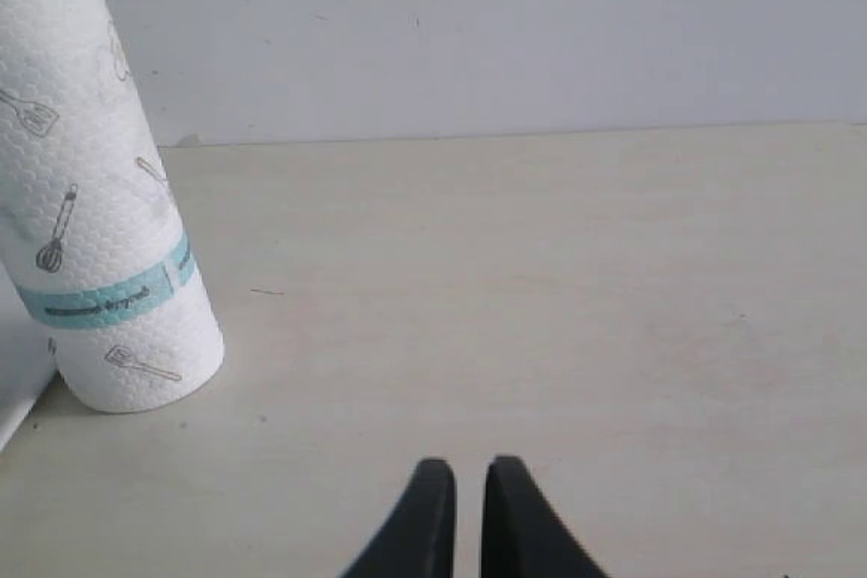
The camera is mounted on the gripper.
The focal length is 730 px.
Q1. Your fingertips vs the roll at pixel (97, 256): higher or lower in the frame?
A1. Lower

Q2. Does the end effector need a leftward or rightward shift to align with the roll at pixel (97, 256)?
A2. Left

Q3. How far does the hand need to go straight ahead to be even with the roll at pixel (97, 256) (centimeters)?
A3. Roughly 22.1 centimeters

